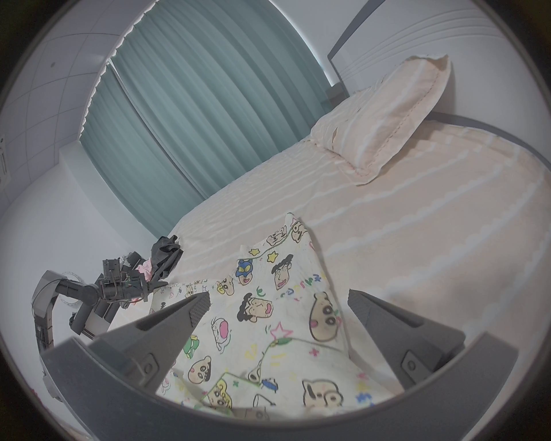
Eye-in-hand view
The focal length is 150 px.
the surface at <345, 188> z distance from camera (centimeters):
29.1
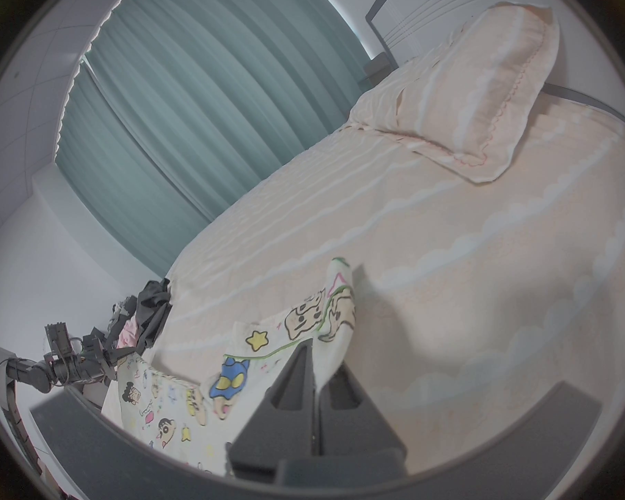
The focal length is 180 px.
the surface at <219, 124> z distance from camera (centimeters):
100.6
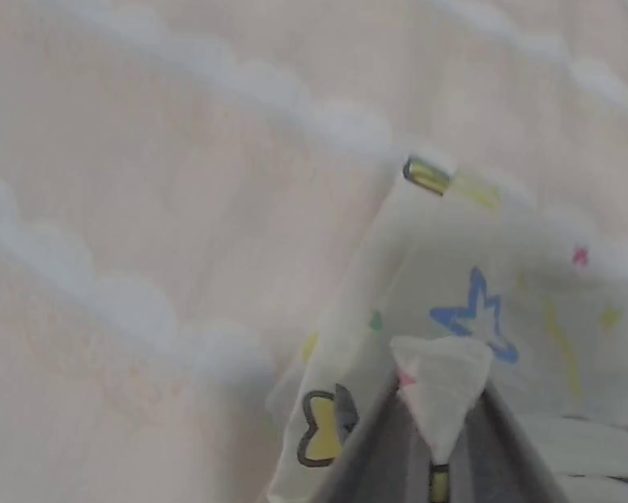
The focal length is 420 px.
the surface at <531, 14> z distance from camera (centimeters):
14.6
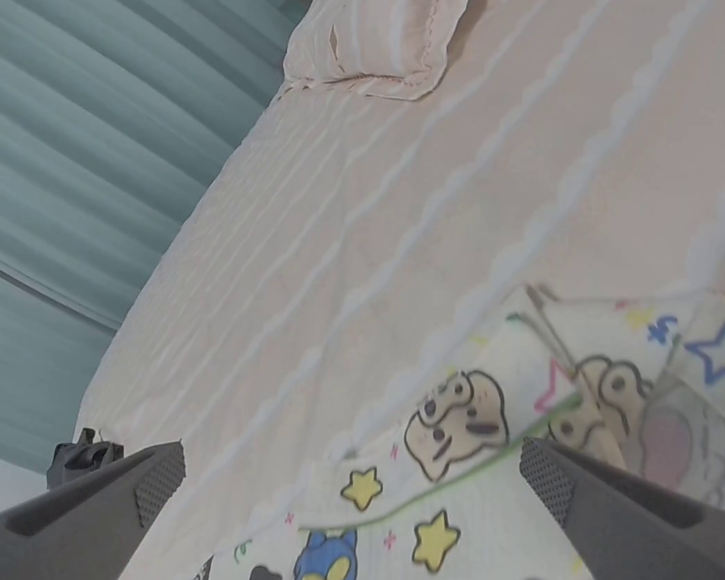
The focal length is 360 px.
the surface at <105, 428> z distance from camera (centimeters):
70.8
